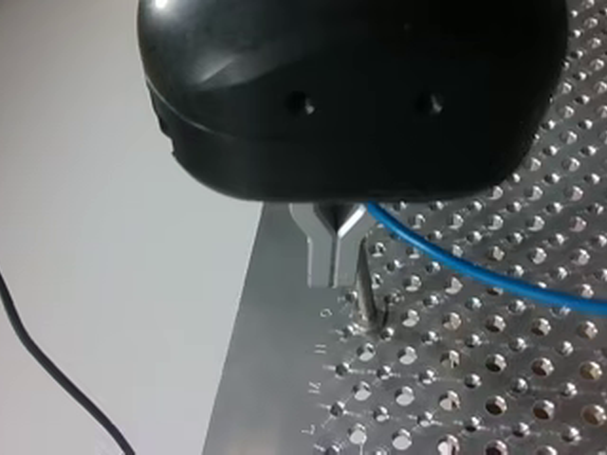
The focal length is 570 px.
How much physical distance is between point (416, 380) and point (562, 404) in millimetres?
63

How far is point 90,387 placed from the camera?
30.7 centimetres

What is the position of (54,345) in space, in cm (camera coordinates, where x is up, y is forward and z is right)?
(-6.8, 32.7, -14.3)

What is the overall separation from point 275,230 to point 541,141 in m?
0.161

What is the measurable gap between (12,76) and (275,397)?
1.235 feet

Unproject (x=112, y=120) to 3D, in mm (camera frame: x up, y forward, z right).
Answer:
(81, 435, -144)

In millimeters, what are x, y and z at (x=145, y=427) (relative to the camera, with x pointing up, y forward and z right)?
(-101, 288, -80)

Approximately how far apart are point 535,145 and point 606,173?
4.0 centimetres

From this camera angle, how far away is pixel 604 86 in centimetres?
35.3

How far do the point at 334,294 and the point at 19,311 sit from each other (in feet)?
0.634

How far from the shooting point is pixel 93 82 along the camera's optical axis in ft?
1.531

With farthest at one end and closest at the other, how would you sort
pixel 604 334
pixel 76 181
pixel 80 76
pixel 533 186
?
pixel 80 76
pixel 76 181
pixel 533 186
pixel 604 334

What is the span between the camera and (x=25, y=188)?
40.7cm

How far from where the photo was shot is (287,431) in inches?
10.62

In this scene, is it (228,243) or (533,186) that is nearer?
(533,186)

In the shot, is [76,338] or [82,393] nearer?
[82,393]

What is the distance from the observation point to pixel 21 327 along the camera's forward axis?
0.913 feet

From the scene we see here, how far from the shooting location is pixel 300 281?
31.6 centimetres

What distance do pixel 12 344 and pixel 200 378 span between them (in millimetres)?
124

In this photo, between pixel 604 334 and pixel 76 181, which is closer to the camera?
pixel 604 334

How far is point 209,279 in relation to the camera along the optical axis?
33.3cm

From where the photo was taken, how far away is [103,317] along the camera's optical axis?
33.1cm

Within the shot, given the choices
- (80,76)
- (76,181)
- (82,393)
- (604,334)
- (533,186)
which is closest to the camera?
(604,334)
